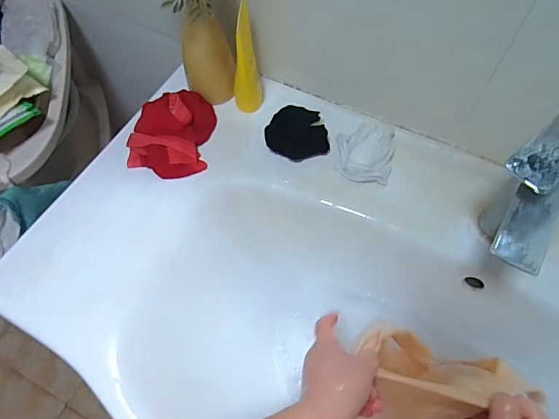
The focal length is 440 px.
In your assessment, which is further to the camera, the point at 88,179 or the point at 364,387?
the point at 88,179

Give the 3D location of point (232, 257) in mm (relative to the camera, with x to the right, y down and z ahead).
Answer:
(-61, 62, 571)

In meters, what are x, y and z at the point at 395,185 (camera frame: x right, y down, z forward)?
(0.153, -0.031, 0.584)

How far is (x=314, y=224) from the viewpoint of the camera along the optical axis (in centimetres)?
58.8

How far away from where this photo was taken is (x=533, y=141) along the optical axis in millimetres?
381

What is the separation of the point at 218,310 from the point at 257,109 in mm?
282

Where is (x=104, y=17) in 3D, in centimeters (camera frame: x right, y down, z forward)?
(-31.8, -35.1, 80.4)

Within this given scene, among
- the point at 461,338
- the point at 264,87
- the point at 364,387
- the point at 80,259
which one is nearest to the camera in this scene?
the point at 364,387

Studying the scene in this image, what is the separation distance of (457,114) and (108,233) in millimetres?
449

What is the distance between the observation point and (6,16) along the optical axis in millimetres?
688

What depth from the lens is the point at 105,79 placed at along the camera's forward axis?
87.8 cm

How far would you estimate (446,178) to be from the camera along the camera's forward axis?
57.3 centimetres

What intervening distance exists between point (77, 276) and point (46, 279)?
0.032 meters

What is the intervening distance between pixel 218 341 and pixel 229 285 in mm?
69

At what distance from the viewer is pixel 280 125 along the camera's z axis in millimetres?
584

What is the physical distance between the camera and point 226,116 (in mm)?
625

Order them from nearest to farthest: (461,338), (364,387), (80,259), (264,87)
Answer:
(364,387) < (80,259) < (461,338) < (264,87)

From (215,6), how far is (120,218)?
293mm

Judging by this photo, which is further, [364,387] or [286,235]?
[286,235]

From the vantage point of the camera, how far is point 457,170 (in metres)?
0.572

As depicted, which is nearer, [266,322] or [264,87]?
[266,322]

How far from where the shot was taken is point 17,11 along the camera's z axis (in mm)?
689

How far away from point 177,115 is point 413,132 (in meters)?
0.314
